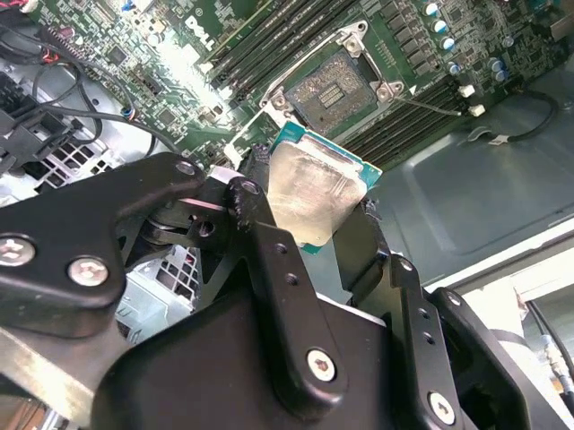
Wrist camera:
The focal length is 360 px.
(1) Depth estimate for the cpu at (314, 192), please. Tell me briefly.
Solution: It's 14.6 centimetres away.
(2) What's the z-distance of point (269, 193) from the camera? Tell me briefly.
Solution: Around 14.7 centimetres.
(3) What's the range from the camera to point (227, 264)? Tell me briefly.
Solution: Somewhere near 9.7 centimetres.
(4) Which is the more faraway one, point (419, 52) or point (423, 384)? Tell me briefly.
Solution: Point (419, 52), it's more distant.
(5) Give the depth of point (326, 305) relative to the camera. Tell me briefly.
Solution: 8.6 centimetres, roughly.
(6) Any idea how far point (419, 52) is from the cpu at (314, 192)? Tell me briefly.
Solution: The distance is about 18.9 centimetres.
